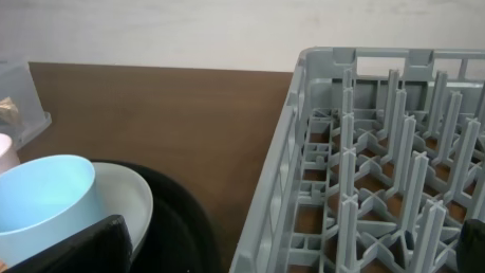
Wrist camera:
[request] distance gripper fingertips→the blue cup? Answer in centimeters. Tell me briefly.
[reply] Around 26.7 centimetres to the blue cup.
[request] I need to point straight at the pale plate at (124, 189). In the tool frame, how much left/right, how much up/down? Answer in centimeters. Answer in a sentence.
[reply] Move the gripper 17.5 centimetres left and 15.2 centimetres down.
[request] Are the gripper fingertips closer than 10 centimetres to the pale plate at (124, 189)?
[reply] No.
